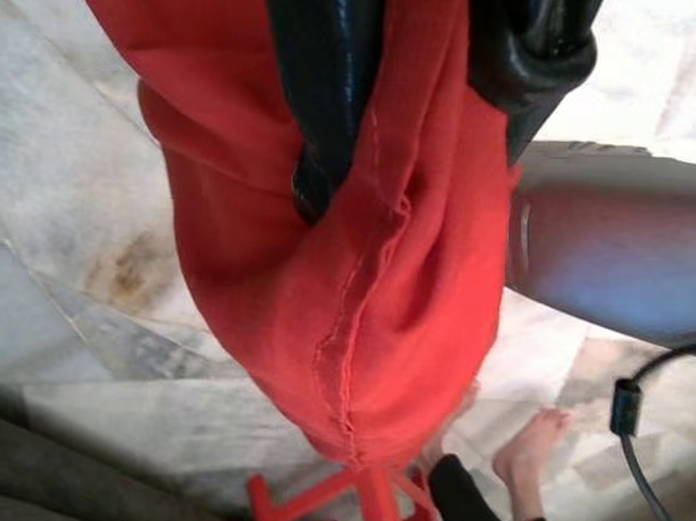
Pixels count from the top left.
Q1. how far away is the surface at (331, 249) from the camera in this shot
Tell me briefly.
A1. I'd say 2.6 in.

Q2. What's the depth of the surface at (461, 370) in this frame? Tell me briefly.
A2. Roughly 3.6 in.

Q3. What distance separates the surface at (249, 202) from the camera? Tell me briefly.
A3. Roughly 4.2 in.

Q4. What is the range offset of the surface at (63, 119) behind the surface at (585, 257)? Tell me briefly.
A4. The surface at (63, 119) sits 18.4 in further back.

Q5. Distance from camera to the surface at (585, 356): does it exceed 23 in? (Y/N)
A5. Y.

Q6. Where along the depth axis is the surface at (637, 24), counting from the camera? Tell me briefly.
A6. 32.6 in from the camera.

Q7. Q: distance between the surface at (331, 249) and the surface at (461, 370)? Tell me briefly.
A7. Approximately 1.6 in.

Q8. Estimate the true distance between the surface at (585, 257) and the surface at (63, 119). Tell me briefly.
A8. The distance is about 27.5 in.

